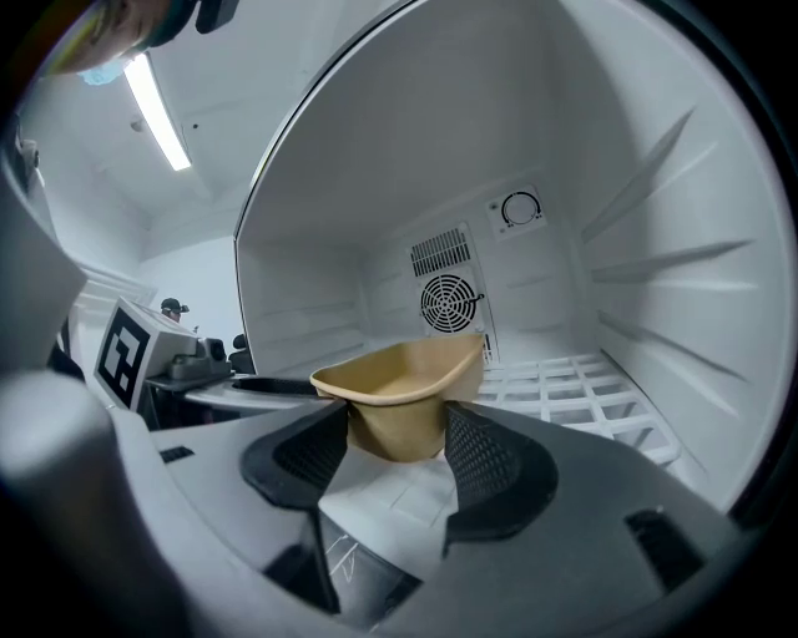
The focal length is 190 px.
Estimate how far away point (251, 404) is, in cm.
8.4
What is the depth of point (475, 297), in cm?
23.6
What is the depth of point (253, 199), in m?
0.14
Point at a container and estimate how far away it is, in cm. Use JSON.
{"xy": [387, 399], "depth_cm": 8.3}
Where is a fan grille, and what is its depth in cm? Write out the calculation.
Location: (447, 298)
Edge pixels: (420, 303), (475, 303)
Size in the image = 475 - 420 = 55 px
Actual size ≈ 8.1 cm
Distance from the camera = focal length × actual size / size in the image = 190 × 8.1 / 55 = 28.0 cm
